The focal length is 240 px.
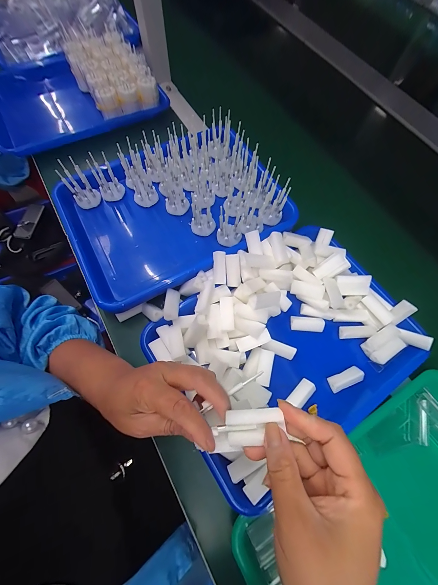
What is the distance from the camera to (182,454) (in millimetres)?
303

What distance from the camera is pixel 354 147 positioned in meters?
1.278

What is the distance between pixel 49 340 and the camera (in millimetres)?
284

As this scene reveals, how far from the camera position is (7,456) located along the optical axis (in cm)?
16.2

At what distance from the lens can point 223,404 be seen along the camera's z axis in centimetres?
19.7

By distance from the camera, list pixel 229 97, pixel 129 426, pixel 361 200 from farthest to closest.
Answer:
pixel 361 200 → pixel 229 97 → pixel 129 426

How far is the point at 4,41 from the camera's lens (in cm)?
51.0

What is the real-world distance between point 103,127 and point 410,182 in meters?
1.653

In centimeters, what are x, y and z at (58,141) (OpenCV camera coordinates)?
(-29.7, -27.9, 44.4)

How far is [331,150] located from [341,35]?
43.9 cm

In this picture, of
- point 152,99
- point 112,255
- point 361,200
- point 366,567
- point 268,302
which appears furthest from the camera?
point 361,200

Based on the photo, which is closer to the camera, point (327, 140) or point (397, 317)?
point (397, 317)

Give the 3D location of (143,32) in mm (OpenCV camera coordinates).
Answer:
(-161, -557, 513)

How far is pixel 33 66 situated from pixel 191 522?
0.852m

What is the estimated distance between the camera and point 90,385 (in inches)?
9.32

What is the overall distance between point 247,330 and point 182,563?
23.7 centimetres

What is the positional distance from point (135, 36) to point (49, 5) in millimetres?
174

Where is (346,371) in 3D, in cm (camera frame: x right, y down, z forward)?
(17.4, 10.8, 32.7)

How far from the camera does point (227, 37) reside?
2.264 ft

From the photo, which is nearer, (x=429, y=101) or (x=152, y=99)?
(x=152, y=99)

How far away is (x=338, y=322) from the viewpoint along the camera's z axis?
355mm

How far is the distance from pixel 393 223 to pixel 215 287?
1.804 metres

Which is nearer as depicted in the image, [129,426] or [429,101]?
[129,426]
